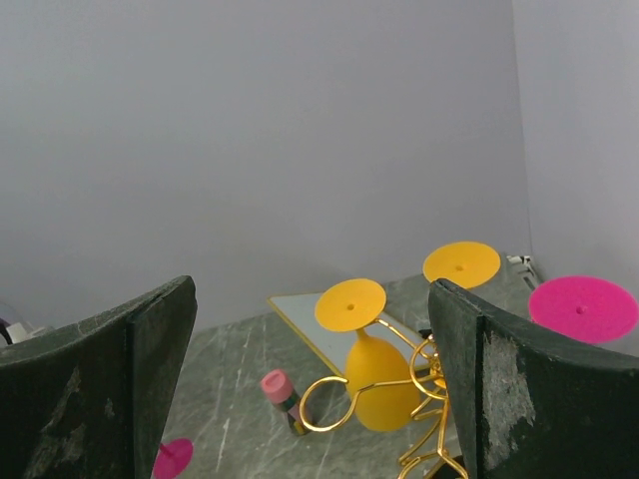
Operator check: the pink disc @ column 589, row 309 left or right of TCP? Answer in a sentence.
For alignment with the pink disc @ column 589, row 309, the direction of travel is right.
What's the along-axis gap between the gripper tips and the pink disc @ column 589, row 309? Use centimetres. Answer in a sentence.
The pink disc @ column 589, row 309 lies ahead of the gripper tips, along the gripper axis, by 7.1 cm.
